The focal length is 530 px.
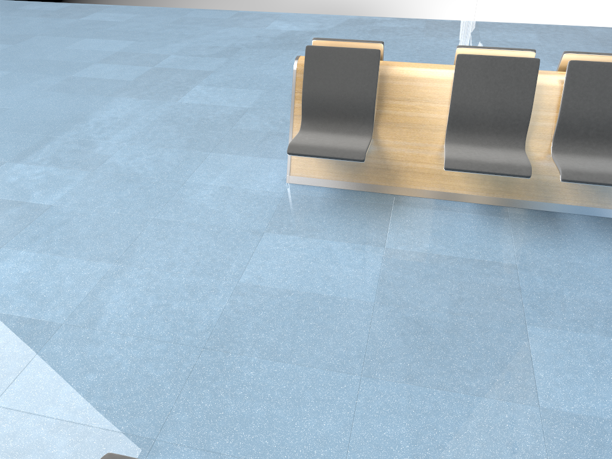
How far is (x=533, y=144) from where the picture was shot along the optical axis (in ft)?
11.1

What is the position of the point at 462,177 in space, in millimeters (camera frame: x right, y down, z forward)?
(1039, -343, 3511)

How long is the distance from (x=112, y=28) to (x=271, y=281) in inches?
245

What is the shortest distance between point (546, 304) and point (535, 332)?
23 centimetres

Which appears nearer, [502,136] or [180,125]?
[502,136]

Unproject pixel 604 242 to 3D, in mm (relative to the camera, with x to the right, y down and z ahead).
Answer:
(1772, 80, 3145)

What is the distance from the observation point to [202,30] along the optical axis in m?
7.47

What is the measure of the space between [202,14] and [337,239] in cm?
646

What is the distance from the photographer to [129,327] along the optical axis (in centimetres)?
258

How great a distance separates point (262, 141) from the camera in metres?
4.36

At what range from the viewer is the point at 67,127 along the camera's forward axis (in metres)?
4.64

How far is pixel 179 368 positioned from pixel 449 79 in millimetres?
2398

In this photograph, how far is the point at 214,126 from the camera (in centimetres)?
463

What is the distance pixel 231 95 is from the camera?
17.3 feet

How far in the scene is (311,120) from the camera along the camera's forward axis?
3.60 meters

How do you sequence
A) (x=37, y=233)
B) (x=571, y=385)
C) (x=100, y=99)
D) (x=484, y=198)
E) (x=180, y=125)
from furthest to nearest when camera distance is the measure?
(x=100, y=99) > (x=180, y=125) > (x=484, y=198) > (x=37, y=233) > (x=571, y=385)

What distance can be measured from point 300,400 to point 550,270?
162 centimetres

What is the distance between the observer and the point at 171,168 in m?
3.97

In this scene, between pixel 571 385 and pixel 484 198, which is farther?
pixel 484 198

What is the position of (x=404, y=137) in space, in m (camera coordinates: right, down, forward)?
(0.66, -0.61, 3.53)

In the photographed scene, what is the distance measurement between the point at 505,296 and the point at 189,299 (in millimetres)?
1639

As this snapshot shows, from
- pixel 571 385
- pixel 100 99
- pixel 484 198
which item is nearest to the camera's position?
pixel 571 385
